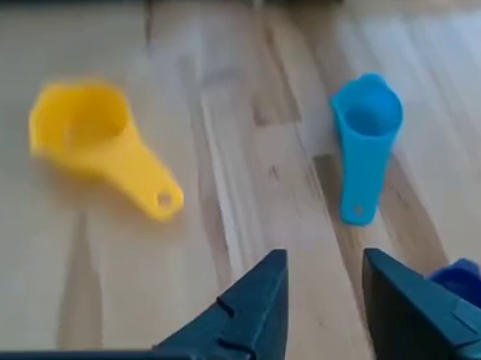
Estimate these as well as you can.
1. Rotate the picture so its right edge becomes the top. Is the purple cup located at <461, 281> now below or above the teal cup located at <365, 133>?
above
2. Which way should the wrist camera pan, left or right, to bring the purple cup located at <461, 281> to the middle of the image?
right
3. Suppose the image is a map with north at the bottom. Is the teal cup located at <365, 133> north of the purple cup located at <461, 281>?
no
